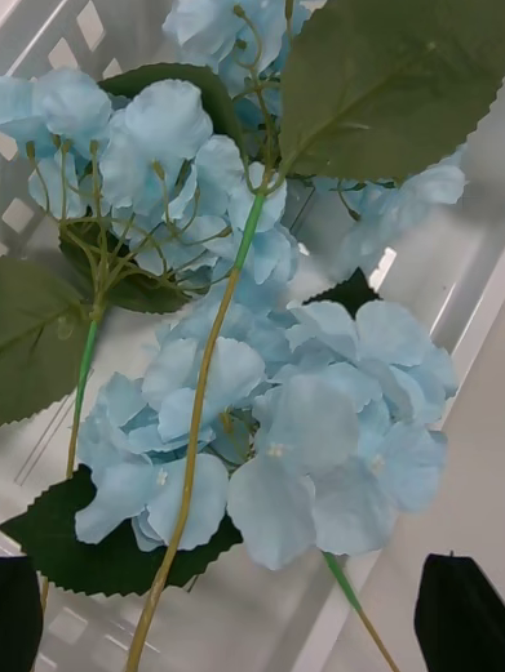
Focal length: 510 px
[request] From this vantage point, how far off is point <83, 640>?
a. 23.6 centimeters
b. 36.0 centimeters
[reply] a. 23.6 centimeters
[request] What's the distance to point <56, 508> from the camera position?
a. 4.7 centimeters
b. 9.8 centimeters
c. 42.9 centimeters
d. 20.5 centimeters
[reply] d. 20.5 centimeters
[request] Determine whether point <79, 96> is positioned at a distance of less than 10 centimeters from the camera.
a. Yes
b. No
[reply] b. No
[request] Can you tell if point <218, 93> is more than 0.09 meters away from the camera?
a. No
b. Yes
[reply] b. Yes
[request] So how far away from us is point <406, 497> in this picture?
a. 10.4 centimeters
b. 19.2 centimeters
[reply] b. 19.2 centimeters
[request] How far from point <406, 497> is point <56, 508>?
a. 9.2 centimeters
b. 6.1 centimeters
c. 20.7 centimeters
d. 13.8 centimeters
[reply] d. 13.8 centimeters
